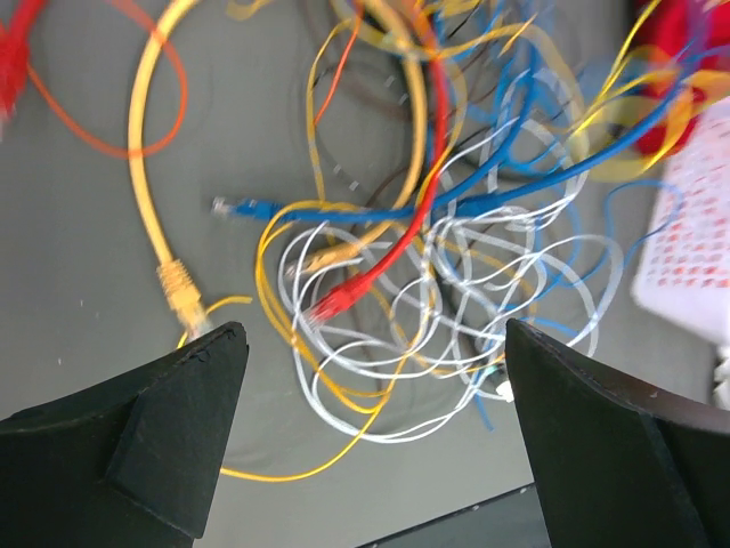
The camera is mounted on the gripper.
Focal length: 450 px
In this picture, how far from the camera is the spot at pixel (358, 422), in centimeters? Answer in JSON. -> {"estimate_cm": 29.1}
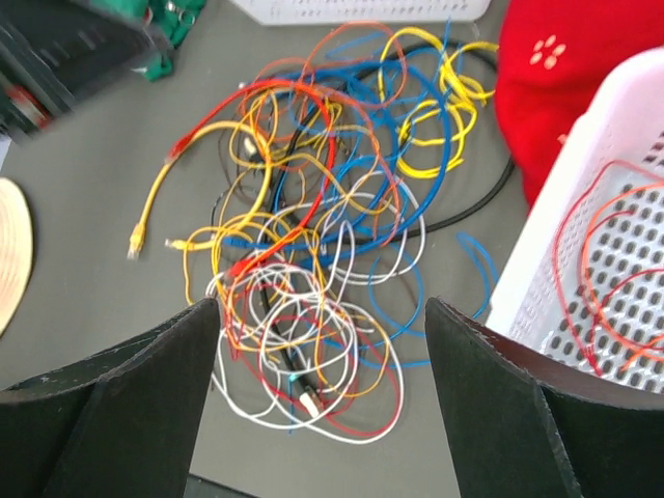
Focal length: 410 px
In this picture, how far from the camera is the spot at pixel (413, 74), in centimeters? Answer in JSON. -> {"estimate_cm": 41.6}
